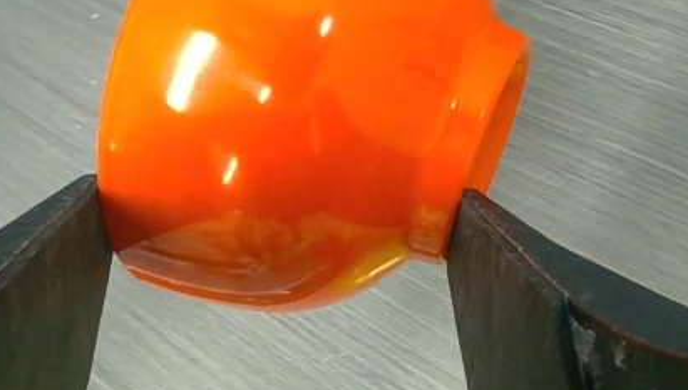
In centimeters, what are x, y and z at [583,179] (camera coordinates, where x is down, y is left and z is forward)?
(-0.8, -11.4, 35.5)

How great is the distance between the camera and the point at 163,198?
0.123 m

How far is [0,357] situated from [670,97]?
330mm

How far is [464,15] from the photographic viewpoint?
13.2cm

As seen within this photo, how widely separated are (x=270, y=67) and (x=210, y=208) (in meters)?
0.026

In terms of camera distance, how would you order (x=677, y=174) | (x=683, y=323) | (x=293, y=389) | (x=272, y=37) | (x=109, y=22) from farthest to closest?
(x=109, y=22) → (x=293, y=389) → (x=677, y=174) → (x=272, y=37) → (x=683, y=323)

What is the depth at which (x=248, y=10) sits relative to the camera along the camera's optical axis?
0.116 m

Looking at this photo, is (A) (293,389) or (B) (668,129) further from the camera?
(A) (293,389)

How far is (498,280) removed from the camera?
0.115m

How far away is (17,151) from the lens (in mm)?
464

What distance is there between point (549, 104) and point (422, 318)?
0.124 m

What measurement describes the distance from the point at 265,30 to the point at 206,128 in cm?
1.9

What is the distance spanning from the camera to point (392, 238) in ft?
0.451

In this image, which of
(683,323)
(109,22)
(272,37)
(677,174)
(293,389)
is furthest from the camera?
(109,22)

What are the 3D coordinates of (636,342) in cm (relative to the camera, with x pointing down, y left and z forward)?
(1.4, -2.8, 7.4)

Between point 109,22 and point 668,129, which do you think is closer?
point 668,129

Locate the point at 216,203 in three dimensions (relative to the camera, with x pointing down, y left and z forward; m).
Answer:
(0.001, 0.022, 0.121)

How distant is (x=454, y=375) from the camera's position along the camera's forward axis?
1.201 ft

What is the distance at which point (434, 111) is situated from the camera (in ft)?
0.422

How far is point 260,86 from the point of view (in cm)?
11.6

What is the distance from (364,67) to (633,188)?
26.3cm

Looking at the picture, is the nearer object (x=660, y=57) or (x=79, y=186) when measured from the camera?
(x=79, y=186)

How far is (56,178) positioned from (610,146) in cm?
32.6
